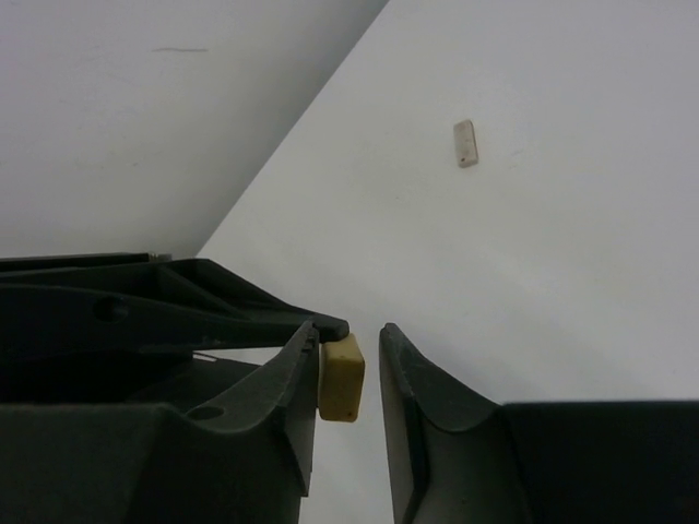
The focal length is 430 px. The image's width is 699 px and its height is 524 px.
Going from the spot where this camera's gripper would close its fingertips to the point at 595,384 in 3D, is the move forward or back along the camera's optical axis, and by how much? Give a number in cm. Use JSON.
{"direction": "forward", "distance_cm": 18.8}

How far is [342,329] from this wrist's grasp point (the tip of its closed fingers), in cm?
1.6

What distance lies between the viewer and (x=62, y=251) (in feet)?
2.177

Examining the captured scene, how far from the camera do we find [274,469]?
65 mm

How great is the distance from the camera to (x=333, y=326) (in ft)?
0.528

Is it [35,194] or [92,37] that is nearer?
[92,37]

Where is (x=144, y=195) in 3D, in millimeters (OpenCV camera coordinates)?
(-338, -111, 688)

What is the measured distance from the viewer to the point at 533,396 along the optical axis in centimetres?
35.9

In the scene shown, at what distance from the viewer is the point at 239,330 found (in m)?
0.149

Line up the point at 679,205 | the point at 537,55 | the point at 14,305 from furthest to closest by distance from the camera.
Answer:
the point at 537,55
the point at 679,205
the point at 14,305

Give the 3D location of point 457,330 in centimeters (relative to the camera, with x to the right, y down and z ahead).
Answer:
(9.9, 6.3, 41.6)

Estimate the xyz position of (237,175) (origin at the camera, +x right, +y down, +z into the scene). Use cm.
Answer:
(-20.8, -15.9, 76.0)

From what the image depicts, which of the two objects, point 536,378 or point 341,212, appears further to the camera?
point 341,212

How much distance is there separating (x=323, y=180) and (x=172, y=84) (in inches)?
10.65

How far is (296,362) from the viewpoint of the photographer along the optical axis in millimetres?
103

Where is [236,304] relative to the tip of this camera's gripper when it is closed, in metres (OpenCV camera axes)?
(-0.046, -0.007, 0.027)

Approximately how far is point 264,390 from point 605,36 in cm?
50.8

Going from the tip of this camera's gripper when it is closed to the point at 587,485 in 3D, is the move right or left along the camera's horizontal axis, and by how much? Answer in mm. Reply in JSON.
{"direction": "right", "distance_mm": 19}

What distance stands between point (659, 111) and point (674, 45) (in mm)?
69

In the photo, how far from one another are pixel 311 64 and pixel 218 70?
160 mm

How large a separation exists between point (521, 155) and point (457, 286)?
0.495ft

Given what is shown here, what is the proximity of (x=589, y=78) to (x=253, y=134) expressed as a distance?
0.515m

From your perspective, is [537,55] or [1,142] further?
[1,142]

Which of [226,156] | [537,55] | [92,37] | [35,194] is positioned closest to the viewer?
[537,55]

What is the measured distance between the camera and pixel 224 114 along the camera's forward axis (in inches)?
27.07

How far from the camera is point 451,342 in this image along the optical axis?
41.5 cm

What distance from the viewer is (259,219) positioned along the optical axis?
641mm
